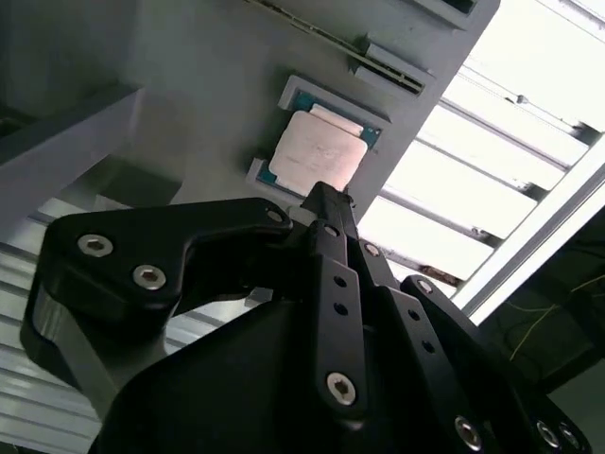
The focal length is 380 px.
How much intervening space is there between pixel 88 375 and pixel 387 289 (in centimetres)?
7.1

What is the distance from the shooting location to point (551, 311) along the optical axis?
4.378 feet

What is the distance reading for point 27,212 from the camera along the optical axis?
0.439 feet

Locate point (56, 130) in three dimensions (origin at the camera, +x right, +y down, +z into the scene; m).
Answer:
(-0.092, -0.036, 0.139)

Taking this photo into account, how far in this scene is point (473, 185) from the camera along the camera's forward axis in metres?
0.23

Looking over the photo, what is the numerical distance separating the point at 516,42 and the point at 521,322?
146.1 centimetres

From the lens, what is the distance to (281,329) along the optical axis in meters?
0.08

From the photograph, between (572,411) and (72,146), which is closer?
(72,146)

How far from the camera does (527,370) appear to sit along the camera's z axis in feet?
5.03

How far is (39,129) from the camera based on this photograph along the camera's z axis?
13.6 cm

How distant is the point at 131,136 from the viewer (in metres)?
0.21

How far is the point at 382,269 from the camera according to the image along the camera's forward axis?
11.8 centimetres

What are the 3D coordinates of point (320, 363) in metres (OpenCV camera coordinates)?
(0.003, 0.024, 0.065)

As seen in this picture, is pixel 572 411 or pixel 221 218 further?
pixel 572 411

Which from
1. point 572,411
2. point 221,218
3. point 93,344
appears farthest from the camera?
point 572,411

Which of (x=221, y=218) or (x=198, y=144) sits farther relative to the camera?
(x=198, y=144)

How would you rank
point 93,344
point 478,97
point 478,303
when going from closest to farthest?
point 93,344
point 478,97
point 478,303

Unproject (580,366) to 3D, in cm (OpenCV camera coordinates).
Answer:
(111.1, 56.2, 146.9)

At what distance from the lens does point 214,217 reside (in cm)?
9.9

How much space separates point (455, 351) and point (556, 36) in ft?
0.57

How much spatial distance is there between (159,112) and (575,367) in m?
1.85

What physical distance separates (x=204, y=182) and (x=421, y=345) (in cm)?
17.3

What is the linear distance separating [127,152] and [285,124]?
0.310ft
